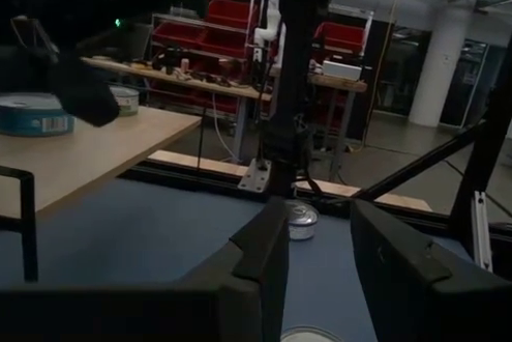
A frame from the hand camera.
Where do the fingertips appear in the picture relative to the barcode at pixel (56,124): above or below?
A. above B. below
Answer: B
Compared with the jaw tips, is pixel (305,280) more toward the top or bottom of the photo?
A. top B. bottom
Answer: B
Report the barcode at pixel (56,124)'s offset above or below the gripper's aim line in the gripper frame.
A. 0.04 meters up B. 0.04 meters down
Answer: B
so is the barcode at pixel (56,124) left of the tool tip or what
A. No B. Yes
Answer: B
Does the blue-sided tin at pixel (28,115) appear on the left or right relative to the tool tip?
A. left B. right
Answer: A
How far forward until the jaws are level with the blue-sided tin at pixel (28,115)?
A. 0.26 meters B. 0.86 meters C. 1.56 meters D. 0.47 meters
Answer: A
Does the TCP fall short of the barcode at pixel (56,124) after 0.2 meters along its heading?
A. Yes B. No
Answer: A
